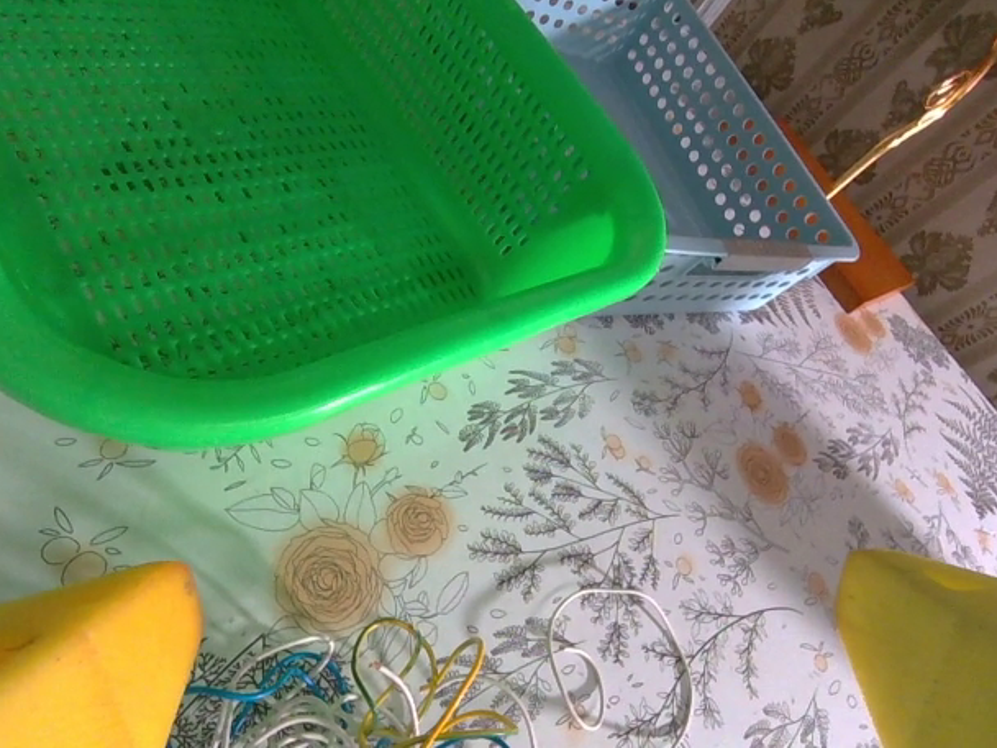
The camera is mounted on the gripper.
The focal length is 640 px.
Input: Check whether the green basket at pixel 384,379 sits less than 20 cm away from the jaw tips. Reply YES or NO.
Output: YES
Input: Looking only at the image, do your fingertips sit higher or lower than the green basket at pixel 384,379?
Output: lower
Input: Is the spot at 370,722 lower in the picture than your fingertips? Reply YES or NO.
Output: YES
